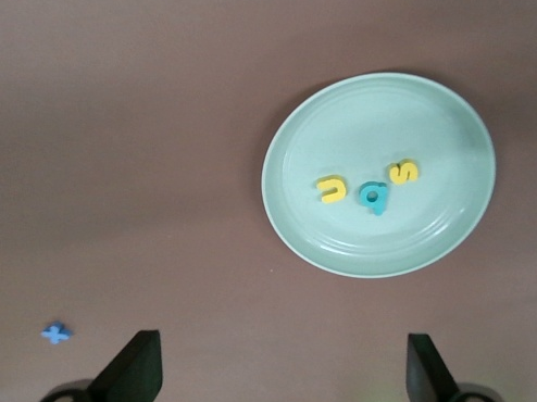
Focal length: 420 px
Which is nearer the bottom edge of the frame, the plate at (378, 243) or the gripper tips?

the gripper tips

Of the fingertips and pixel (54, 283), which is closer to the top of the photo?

pixel (54, 283)

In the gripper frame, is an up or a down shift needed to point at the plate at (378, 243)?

down

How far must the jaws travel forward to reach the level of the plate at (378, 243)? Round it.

25 centimeters

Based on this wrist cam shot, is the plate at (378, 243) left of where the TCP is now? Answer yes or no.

no

